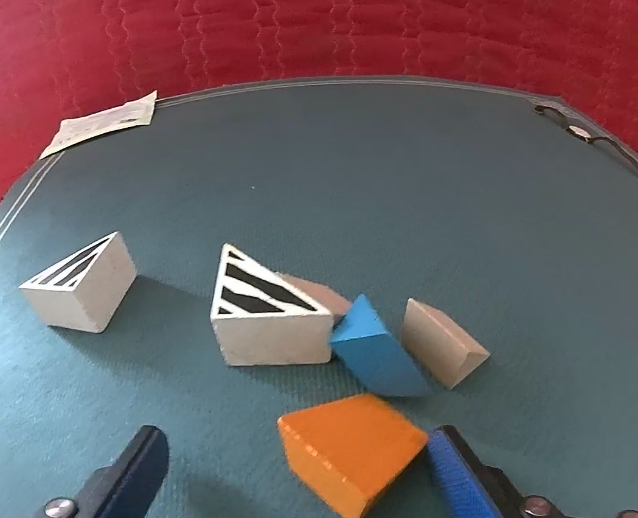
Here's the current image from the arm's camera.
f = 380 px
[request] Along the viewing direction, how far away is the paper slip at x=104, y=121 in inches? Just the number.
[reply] 15.2
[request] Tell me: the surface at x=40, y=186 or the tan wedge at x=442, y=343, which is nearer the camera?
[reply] tan wedge at x=442, y=343
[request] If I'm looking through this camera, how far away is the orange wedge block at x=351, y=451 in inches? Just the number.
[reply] 3.7
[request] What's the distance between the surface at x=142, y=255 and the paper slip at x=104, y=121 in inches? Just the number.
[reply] 11.8
